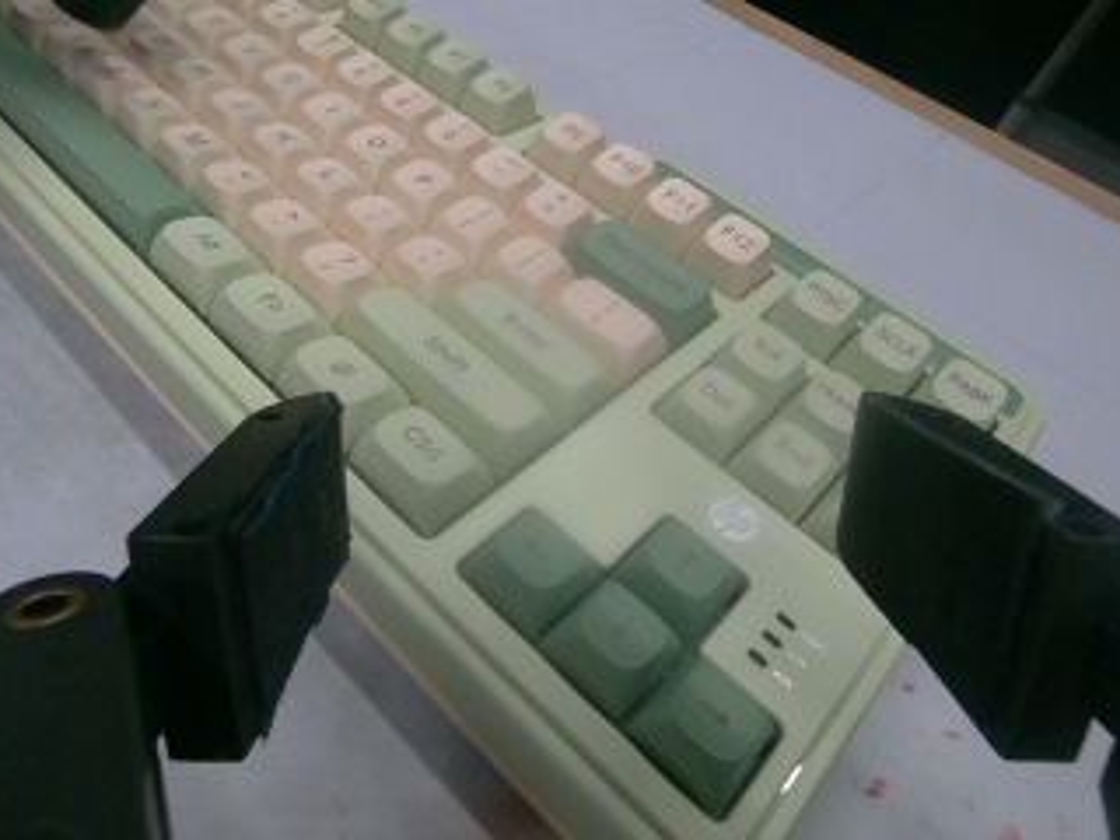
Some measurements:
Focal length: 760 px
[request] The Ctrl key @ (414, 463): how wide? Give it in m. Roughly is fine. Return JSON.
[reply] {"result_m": 0.02}
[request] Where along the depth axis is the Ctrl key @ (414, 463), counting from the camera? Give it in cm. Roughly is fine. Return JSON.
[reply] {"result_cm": 14}
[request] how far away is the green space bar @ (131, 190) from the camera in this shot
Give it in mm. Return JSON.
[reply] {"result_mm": 171}
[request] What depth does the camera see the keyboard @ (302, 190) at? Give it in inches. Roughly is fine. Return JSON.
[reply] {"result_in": 7}
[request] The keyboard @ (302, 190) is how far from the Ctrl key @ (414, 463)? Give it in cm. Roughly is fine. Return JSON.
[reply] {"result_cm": 9}
